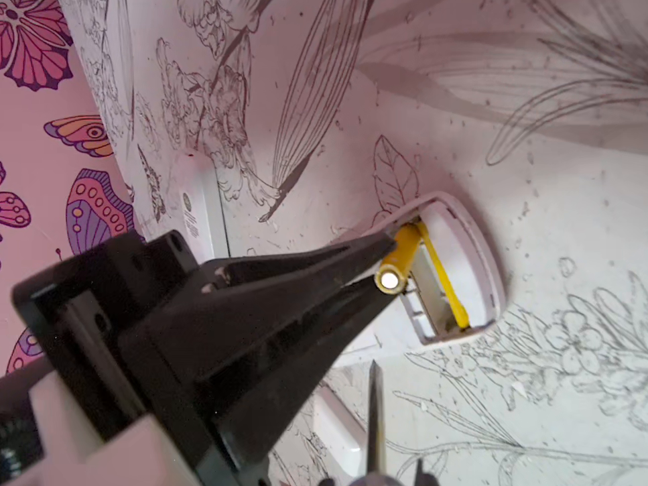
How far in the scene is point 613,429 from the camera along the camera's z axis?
145 mm

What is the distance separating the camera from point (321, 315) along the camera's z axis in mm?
161

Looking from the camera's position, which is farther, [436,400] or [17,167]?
[17,167]

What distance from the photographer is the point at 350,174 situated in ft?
0.744

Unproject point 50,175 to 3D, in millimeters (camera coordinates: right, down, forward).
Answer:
(-377, -88, 686)

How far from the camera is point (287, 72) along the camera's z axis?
0.246 meters

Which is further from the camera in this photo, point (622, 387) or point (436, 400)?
point (436, 400)

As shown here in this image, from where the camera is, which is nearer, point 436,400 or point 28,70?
point 436,400

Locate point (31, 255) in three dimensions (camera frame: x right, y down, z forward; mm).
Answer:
(-390, 16, 667)

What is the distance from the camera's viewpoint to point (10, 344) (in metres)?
0.647

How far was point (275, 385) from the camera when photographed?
0.144 meters

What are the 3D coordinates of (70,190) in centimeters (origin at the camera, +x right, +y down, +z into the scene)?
(-35.6, -7.0, 69.5)

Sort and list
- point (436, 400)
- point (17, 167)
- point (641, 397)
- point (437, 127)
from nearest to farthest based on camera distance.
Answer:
point (641, 397) < point (437, 127) < point (436, 400) < point (17, 167)

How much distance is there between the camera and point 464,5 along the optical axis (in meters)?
0.146

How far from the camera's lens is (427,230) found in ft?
0.566

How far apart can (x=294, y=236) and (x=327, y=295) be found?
152 millimetres

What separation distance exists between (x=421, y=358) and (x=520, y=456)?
0.060 m

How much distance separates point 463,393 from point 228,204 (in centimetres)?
23.7

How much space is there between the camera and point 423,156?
0.181m

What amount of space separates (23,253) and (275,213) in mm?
511

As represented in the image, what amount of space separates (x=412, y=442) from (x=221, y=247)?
0.730 ft

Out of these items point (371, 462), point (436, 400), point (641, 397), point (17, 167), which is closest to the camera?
point (371, 462)

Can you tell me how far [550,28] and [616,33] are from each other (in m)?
0.019
